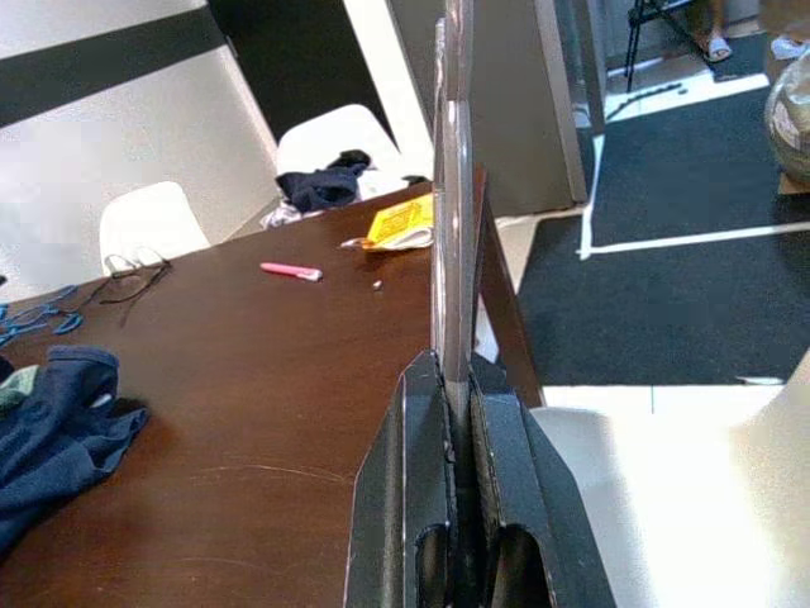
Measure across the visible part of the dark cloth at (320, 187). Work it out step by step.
Physical size ≈ 16.8 cm
Endpoints: (287, 199), (361, 173)
Size in the image = √((361 - 287)² + (199 - 173)²) = 78 px
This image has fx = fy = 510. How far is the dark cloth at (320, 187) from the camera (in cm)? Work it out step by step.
Depth = focal length · physical size / size in the image = 510 · 16.8 / 78 = 109.8 cm
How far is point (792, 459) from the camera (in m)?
0.440
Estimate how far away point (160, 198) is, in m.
1.033
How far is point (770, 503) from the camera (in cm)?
46.4
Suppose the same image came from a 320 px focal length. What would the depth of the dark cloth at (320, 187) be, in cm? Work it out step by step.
Depth = focal length · physical size / size in the image = 320 · 16.8 / 78 = 68.9 cm
